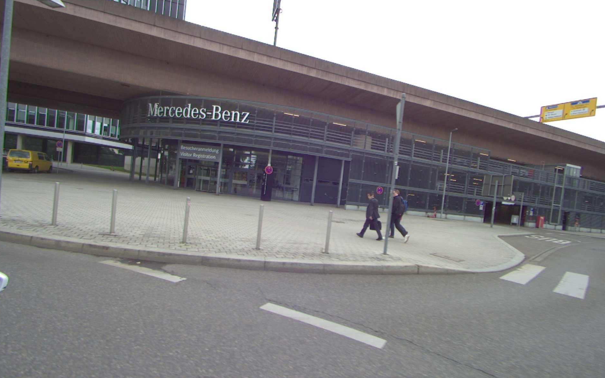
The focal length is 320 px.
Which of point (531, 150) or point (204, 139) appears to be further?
point (531, 150)

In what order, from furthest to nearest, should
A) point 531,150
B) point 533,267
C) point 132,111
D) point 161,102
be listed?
point 531,150 → point 132,111 → point 161,102 → point 533,267

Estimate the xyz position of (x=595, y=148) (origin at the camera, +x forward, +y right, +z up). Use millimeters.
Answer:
(41493, 38573, 5083)

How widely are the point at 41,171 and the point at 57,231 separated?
97.2ft

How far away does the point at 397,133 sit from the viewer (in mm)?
7773

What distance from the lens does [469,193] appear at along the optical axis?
31.6m

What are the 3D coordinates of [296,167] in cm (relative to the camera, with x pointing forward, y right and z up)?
(3046, -56, 201)

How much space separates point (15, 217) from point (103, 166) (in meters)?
63.1

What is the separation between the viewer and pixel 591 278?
876 cm

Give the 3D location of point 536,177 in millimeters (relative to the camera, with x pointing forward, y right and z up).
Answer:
(40841, 30385, 1441)

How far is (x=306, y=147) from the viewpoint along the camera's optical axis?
25.8 metres

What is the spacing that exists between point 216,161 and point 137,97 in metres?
10.5

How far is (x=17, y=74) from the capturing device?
25.9m

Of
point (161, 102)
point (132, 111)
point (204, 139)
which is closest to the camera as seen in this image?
point (204, 139)

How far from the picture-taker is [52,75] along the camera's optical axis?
82.3 ft

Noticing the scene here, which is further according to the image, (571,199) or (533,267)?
(571,199)

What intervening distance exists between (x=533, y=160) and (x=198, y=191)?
143 feet

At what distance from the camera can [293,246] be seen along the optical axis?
24.6ft

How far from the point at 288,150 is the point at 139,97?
15.4 m

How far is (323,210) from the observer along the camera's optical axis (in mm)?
23349

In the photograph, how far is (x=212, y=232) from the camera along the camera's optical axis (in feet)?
27.6

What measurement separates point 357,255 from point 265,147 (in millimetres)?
17944

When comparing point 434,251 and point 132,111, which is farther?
point 132,111
